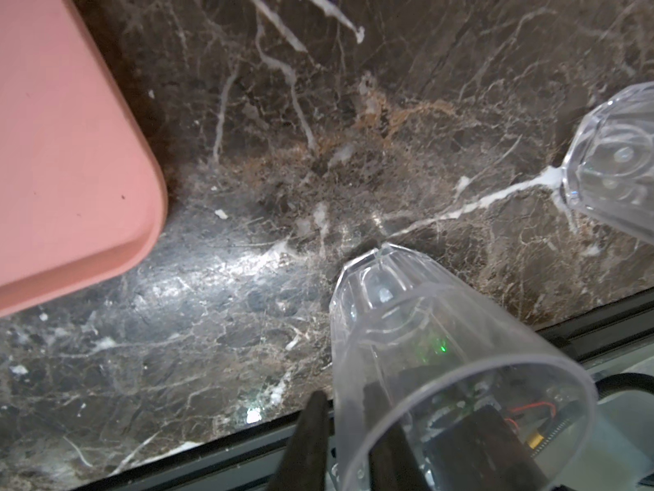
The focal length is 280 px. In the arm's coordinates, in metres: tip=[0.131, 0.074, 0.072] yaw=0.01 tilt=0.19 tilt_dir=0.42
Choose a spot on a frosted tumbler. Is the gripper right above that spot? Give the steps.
Frosted tumbler: pixel (443, 371)
Spot straight below the gripper: (325, 293)
Gap right in the image ≈ 0.026 m
Gap up in the image ≈ 0.021 m (measured parallel to the ground, though from here the point appears below the landing spot)
Image right, in the arm's axes = (cos(yaw), sin(yaw)) = (cos(0.01), sin(0.01)) = (1.000, 0.010)
Image up, in the arm's axes = (-sin(yaw), cos(yaw)) = (-0.010, 1.000)
Move = gap right × image right + gap up × image up = 0.026 × (1.000, 0.010) + 0.021 × (-0.010, 1.000) = (0.026, 0.021) m
Goal = tip + move = (0.131, 0.074) + (0.026, 0.021) = (0.157, 0.095) m
Distance to move = √(0.026² + 0.021²) = 0.033 m
Lined up (within 0.02 m)? 0.033 ≥ 0.02, so no
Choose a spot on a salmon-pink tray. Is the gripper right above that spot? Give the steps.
Salmon-pink tray: pixel (59, 186)
Spot straight below the gripper: (325, 293)
Gap right in the image ≈ -0.103 m
Gap up in the image ≈ 0.061 m
Image right, in the arm's axes = (cos(yaw), sin(yaw)) = (cos(0.01), sin(0.01)) = (1.000, 0.010)
Image up, in the arm's axes = (-sin(yaw), cos(yaw)) = (-0.010, 1.000)
Move = gap right × image right + gap up × image up = -0.103 × (1.000, 0.010) + 0.061 × (-0.010, 1.000) = (-0.104, 0.060) m
Goal = tip + move = (0.131, 0.074) + (-0.104, 0.060) = (0.027, 0.134) m
Distance to move = √((-0.104)² + 0.060²) = 0.120 m
Lined up (within 0.02 m)? 0.120 ≥ 0.02, so no
